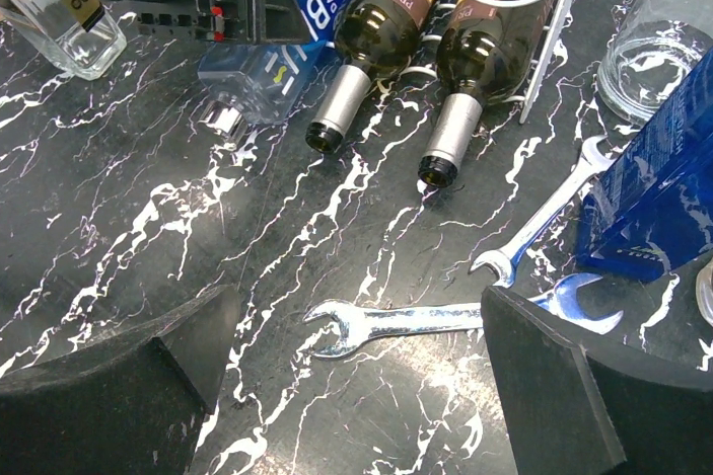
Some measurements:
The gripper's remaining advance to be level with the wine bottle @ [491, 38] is 24.3 cm.
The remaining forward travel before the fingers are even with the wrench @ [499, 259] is 11.8 cm.
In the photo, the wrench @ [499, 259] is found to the right of the gripper.
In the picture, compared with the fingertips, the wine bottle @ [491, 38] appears higher.
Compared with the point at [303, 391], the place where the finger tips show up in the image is higher.
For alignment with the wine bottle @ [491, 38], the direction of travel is right.
